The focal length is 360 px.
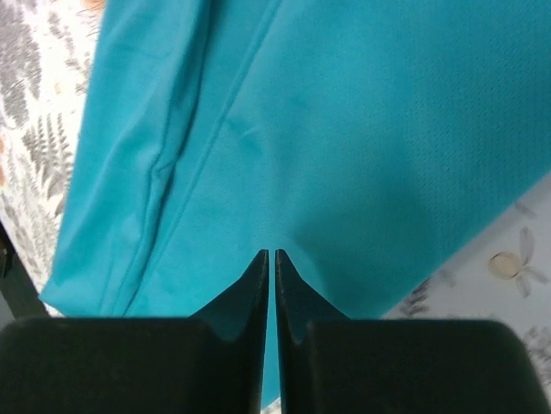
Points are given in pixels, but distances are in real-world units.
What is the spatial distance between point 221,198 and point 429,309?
0.361ft

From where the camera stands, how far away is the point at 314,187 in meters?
0.150

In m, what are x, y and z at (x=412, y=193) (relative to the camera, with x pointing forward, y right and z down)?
(0.129, 0.049, -0.005)

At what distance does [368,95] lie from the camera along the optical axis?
0.131 m

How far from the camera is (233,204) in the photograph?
0.184m

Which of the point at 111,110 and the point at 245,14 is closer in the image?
the point at 245,14

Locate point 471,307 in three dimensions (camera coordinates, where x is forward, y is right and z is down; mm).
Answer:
(128, 70, 36)

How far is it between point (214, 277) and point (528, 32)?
0.171 m

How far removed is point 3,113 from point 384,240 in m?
0.388

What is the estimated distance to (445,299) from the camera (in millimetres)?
132

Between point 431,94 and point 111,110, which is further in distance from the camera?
point 111,110

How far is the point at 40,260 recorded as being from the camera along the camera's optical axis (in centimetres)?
37.2

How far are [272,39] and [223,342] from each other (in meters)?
0.137

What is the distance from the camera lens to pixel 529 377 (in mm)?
31

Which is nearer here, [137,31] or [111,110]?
[137,31]

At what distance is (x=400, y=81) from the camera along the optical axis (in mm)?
123

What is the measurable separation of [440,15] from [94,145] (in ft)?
0.663

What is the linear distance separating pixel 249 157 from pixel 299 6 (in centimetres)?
6.7

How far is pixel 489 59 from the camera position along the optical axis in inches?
4.21

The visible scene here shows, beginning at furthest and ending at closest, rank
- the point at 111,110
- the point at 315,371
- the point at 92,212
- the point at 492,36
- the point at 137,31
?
the point at 92,212 → the point at 111,110 → the point at 137,31 → the point at 492,36 → the point at 315,371

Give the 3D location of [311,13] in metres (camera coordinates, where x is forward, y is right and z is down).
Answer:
(0.135, 0.014, -0.073)

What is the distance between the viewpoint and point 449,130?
0.117m

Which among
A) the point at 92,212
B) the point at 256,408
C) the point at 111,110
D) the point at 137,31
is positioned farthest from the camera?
the point at 92,212
